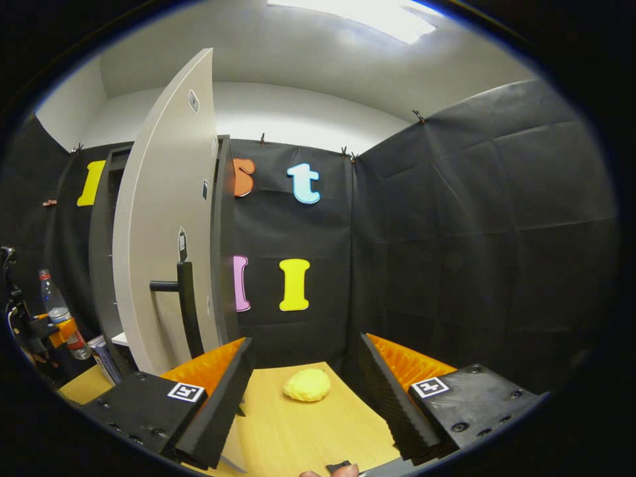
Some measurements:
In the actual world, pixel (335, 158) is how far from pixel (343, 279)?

Straight line: 88.4 centimeters.

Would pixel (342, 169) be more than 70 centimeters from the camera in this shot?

yes

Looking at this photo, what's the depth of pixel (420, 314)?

It's roughly 74.3 centimeters from the lens.

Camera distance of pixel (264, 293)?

106.2 centimeters.

